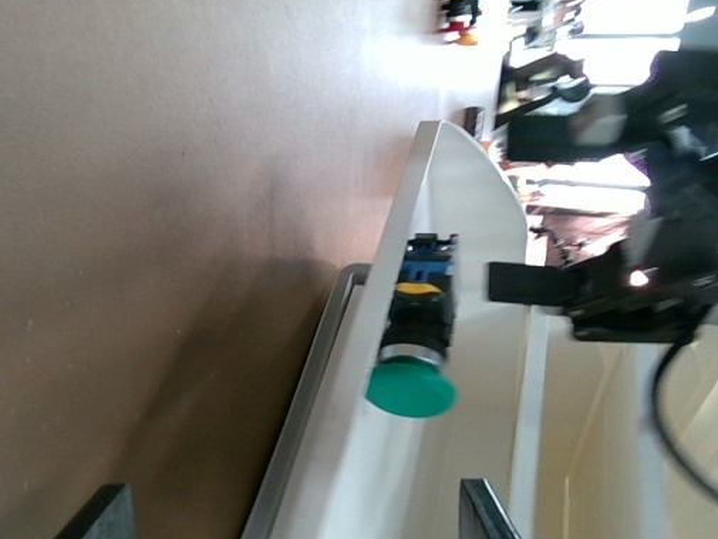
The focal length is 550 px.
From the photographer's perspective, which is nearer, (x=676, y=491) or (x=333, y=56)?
(x=676, y=491)

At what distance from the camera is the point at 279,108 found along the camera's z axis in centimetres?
30.3

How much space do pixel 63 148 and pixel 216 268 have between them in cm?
10.5

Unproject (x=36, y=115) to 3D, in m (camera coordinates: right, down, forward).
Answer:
(-0.093, -0.044, 0.155)

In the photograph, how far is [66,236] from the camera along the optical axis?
0.170 m

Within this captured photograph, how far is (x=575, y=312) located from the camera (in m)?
0.297

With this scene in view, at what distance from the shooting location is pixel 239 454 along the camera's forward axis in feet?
1.005

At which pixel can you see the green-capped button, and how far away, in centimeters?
[415,349], 21.9 centimeters

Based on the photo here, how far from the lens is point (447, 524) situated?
32.7 centimetres

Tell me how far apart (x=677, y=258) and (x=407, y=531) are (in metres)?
0.208

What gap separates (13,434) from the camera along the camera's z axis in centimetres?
15.8

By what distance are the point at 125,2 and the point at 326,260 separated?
246 millimetres

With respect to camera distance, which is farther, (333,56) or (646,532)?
(333,56)

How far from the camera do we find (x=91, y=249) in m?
0.181

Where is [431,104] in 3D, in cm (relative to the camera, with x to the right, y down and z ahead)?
(9.0, -20.7, 70.2)

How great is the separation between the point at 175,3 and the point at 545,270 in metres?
0.230

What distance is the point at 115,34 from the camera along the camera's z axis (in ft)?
0.593

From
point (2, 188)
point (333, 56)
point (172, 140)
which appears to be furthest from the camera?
point (333, 56)
